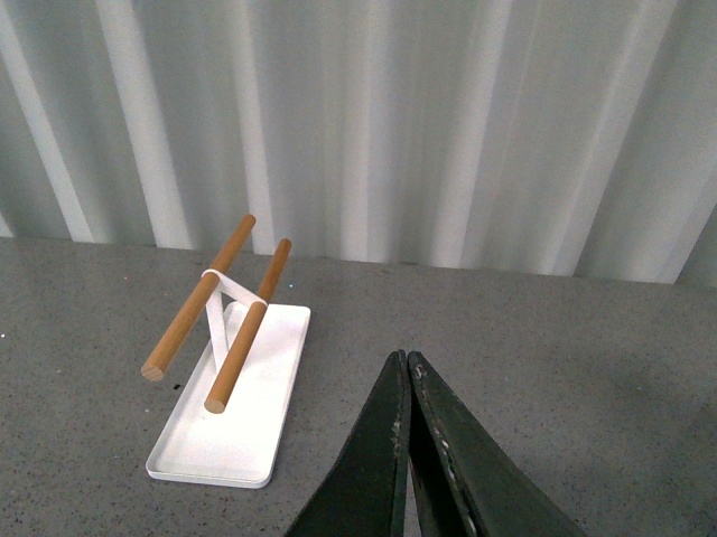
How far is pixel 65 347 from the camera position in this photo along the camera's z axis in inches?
19.63

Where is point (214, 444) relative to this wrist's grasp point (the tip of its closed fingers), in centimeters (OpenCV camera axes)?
(-13.7, 13.0, 29.4)

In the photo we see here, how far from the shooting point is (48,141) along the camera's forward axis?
1.968 ft

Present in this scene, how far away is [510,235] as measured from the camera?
66.8 cm

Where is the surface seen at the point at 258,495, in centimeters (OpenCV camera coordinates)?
(-8.1, 17.9, 36.1)

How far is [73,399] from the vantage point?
436 mm

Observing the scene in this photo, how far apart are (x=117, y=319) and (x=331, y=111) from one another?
37.7 centimetres

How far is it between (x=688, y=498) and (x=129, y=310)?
61.7 centimetres

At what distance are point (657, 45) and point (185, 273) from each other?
26.19 inches

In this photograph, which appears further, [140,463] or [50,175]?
[50,175]

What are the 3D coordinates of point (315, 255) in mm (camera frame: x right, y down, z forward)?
(-68, -31, 710)

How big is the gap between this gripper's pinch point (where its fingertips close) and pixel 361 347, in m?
0.425

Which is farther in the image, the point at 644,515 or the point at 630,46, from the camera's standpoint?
the point at 630,46

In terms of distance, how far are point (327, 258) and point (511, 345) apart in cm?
31.0

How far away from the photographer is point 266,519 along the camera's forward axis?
13.54 inches

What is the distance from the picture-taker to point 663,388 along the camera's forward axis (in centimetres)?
48.8

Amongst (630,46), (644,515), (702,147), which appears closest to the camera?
(644,515)

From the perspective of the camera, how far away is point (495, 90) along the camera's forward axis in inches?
21.40

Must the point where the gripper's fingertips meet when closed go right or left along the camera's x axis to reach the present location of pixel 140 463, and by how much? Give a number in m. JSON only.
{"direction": "left", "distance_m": 0.195}

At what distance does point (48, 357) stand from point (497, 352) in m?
0.503

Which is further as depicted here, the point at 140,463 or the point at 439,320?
the point at 439,320

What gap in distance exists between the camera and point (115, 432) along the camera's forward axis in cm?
40.7

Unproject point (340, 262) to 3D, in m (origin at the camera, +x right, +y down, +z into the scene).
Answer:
(-0.028, -0.020, 0.693)

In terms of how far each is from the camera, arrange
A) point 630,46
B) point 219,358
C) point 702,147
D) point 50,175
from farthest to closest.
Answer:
point 50,175
point 702,147
point 630,46
point 219,358

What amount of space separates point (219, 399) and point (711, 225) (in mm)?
712

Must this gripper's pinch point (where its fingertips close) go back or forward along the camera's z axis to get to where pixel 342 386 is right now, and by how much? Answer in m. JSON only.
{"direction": "forward", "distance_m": 0.365}

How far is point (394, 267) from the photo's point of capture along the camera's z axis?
686 millimetres
